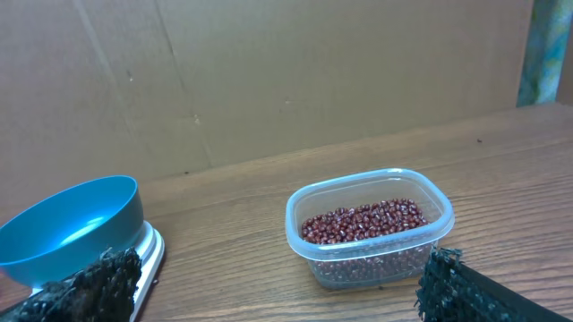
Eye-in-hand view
- If you had to move the blue bowl at pixel (86, 220) by hand to line it up with the gripper, which sideways direction in the image would you move it?
[1] left [2] right
- [2]
- Would the gripper be moving toward the white scale at pixel (149, 245) if it traveled left?
[1] Yes [2] No
- [1]
